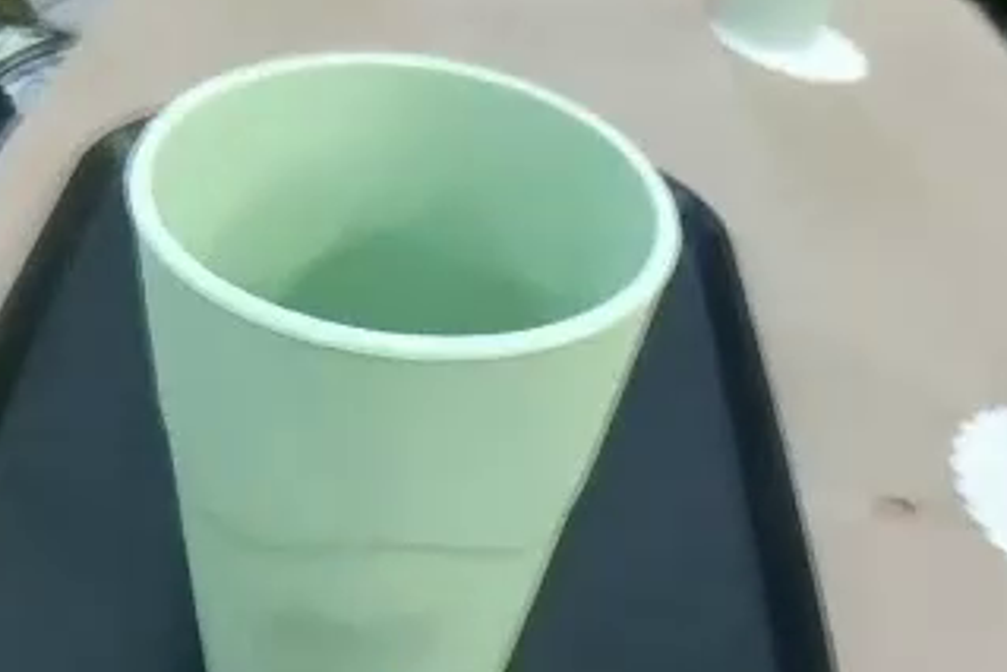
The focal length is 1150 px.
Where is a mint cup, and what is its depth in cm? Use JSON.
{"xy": [411, 257], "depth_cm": 22.9}
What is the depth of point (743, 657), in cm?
31.5
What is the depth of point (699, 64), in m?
0.591
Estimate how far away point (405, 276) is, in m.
0.233
